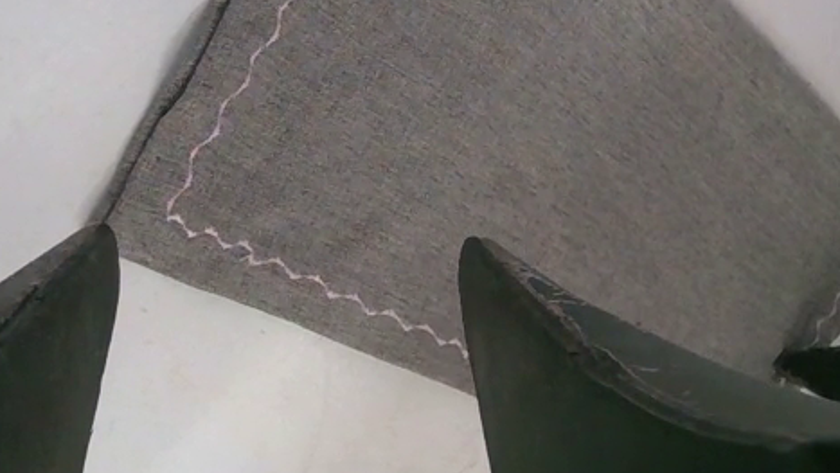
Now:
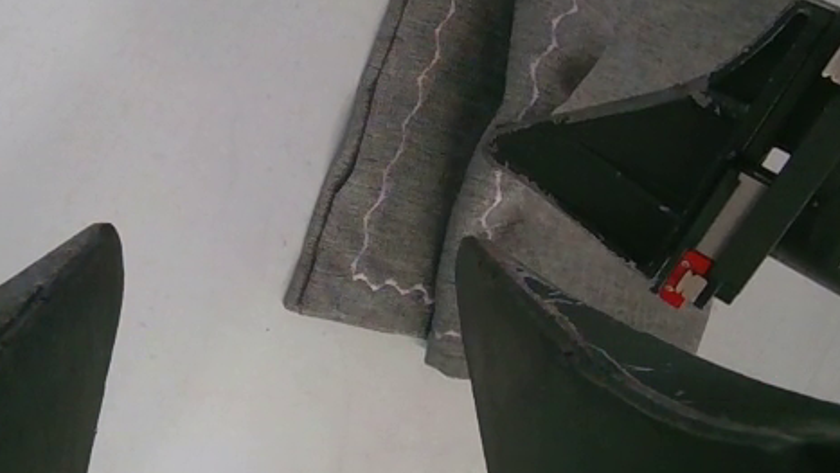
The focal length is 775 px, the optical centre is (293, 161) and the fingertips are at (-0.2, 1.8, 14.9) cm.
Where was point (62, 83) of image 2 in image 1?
[111, 58]
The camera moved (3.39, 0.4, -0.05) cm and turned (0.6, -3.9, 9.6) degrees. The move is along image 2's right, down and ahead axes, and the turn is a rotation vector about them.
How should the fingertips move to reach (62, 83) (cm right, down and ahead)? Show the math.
Match in image 1: (111, 58)
Lens distortion: small
With the camera's turn undone = (111, 58) rotated by (-0.6, 3.9, -9.6) degrees = (152, 95)
Shift in x = 152 - 62 = 90 px
Pixels from centre = 152 - 293 = -141 px
Depth = (focal length * move right - pixels from centre * move ahead) / shift = (775 * 3.39 - (-141) * (-0.05)) / 90 = (2627.25 - 7.05) / 90 = 2620.2 / 90 = 29.1 cm
Right of the camera = (x - centre x) * depth / focal length = (62 - 293) * 29.1 / 775 = -8.7 cm
Down from the camera = (y - centre y) * depth / focal length = (83 - 161) * 29.1 / 775 = -2.9 cm
From the fingertips = (right, down, depth) - fingertips = (-8.7, -2.9, 29.1) - (-0.2, 1.8, 14.9) = (-8.5, -4.7, 14.2) cm
Would closing now pinch that exact spot? no
